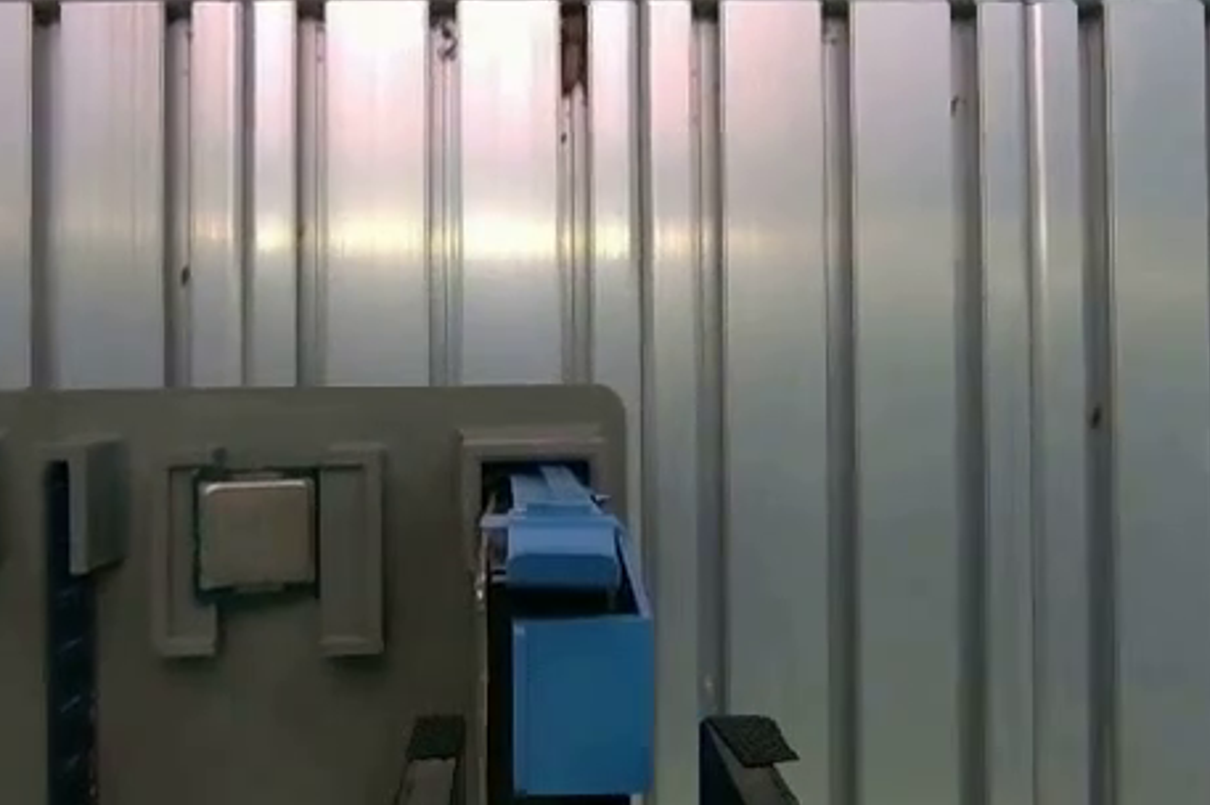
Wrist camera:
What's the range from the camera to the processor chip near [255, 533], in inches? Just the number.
11.7
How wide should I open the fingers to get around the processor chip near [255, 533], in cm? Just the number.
3.2
